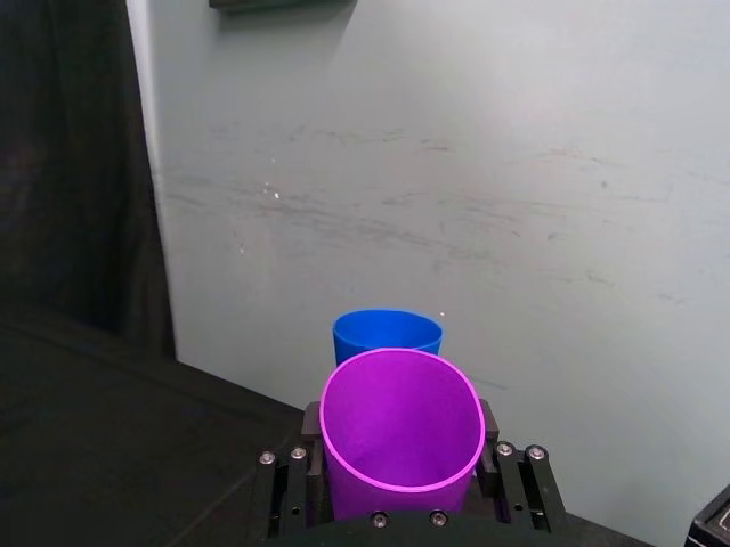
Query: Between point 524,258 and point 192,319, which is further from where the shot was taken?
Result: Point 192,319 is the farther one.
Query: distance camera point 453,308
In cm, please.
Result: Point 453,308 sits about 66.7 centimeters away.
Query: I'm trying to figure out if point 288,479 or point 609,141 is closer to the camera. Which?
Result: Closer: point 288,479
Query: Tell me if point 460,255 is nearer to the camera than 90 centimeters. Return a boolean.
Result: True
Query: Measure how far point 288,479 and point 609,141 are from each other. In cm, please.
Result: Somewhere around 54.1 centimeters.
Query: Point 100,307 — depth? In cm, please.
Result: I'd say 86.8 centimeters.
